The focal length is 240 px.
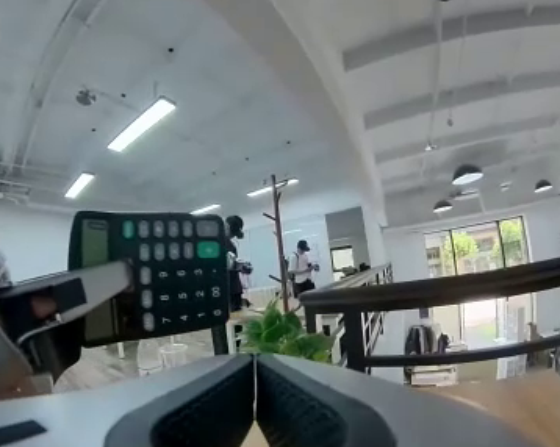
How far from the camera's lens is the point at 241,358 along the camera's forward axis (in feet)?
0.316

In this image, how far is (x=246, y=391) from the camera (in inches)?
3.59

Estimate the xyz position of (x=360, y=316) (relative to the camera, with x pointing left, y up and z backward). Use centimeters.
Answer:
(-22.4, -25.2, -61.3)

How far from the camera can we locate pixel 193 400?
6.2cm

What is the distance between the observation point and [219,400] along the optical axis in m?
0.074

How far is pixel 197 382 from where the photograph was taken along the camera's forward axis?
0.074m

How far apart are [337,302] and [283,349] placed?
27.7 centimetres

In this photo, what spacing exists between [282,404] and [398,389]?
0.045 metres

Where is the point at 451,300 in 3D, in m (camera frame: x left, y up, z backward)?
(-0.439, -0.190, -0.524)

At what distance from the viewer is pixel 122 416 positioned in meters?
0.046

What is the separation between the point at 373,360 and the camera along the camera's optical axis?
0.583 m

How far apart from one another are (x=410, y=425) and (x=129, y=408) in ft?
0.266

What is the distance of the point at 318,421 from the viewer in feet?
0.205

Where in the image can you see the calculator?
(154, 277)
